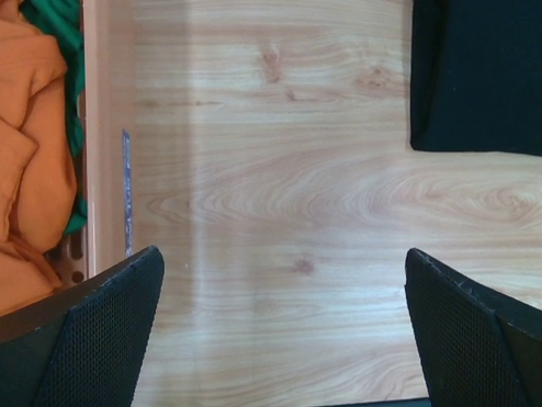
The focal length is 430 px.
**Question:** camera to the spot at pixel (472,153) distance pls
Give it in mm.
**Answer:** 367 mm

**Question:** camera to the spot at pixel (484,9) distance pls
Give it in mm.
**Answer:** 340 mm

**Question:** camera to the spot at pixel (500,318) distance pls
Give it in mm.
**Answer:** 85 mm

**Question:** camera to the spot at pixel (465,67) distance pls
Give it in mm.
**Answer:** 339 mm

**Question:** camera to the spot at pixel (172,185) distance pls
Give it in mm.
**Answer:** 345 mm

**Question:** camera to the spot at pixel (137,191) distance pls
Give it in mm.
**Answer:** 343 mm

